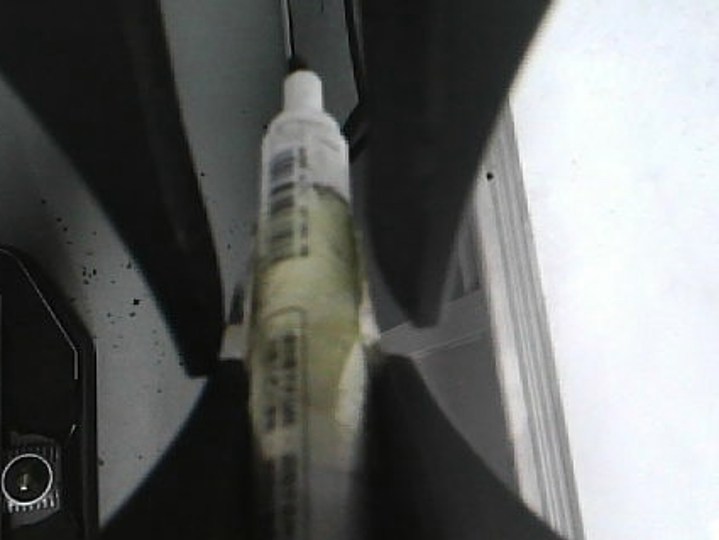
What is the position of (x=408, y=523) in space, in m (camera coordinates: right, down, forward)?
(0.004, 0.023, 0.080)

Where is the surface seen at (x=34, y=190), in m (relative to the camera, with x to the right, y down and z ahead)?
(-0.442, -0.108, 1.107)

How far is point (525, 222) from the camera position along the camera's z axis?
284 mm

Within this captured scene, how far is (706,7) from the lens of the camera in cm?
26.3

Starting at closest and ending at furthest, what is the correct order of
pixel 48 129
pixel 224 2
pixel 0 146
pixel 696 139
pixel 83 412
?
pixel 48 129 → pixel 696 139 → pixel 83 412 → pixel 0 146 → pixel 224 2

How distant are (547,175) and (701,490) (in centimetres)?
10.6

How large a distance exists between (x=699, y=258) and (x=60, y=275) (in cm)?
97.4

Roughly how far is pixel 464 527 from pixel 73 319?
1.074 metres

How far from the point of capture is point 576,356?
27.4 centimetres

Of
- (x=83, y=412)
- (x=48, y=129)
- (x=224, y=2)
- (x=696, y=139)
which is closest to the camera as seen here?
(x=48, y=129)

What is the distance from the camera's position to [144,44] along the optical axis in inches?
3.00

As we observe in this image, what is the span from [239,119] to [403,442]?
1115 mm

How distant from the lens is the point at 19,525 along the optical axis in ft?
2.841

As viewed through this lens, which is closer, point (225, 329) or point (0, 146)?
point (225, 329)

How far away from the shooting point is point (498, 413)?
0.284 m

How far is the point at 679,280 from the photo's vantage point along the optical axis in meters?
0.260

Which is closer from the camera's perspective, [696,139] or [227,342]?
[227,342]

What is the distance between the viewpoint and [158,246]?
0.091 meters

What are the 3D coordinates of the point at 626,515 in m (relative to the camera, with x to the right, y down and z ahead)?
(0.080, 0.073, 0.262)

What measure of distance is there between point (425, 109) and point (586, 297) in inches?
7.78

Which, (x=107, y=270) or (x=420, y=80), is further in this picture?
(x=107, y=270)

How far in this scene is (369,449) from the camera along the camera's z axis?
0.096 meters
